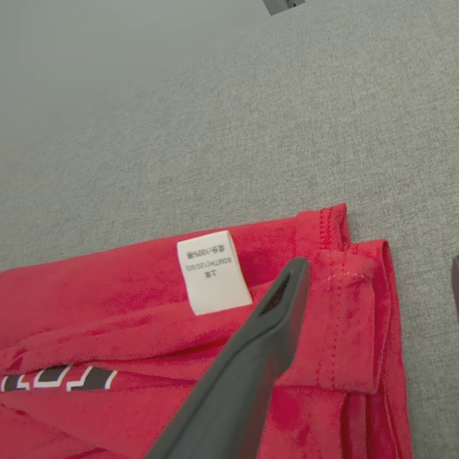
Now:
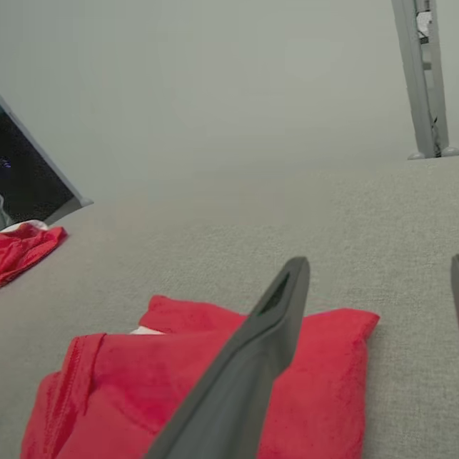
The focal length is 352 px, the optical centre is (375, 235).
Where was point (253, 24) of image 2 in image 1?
out of view
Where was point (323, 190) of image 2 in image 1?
[138, 86]
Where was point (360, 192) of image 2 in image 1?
[178, 75]
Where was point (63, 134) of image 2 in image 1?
out of view
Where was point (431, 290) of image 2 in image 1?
[244, 152]
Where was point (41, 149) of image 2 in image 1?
out of view
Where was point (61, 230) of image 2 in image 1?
out of view
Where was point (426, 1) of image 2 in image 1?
out of view
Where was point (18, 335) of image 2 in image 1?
out of view
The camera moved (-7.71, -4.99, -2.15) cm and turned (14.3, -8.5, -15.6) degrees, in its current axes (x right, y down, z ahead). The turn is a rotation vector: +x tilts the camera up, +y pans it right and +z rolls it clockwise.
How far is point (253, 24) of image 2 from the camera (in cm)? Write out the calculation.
Match in image 1: out of view, so can't triangulate
Estimated depth ≈ 62.6 cm
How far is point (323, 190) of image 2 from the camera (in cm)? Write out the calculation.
Match in image 1: (138, 86)
Lens distortion: small
Corrected for the turn = (138, 86) rotated by (-14.3, 8.5, 15.6) degrees = (252, 146)
Disparity in x = 252 - 323 = -71 px
Pixels from centre = 252 - 375 = -123 px
Depth = (focal length * move right - pixels from centre * move ahead) / disparity = (352 * (-7.71) - (-123) * (-2.15)) / (-71) = (-2713.92 - 264.45) / (-71) = -2978.37 / (-71) = 41.9 cm
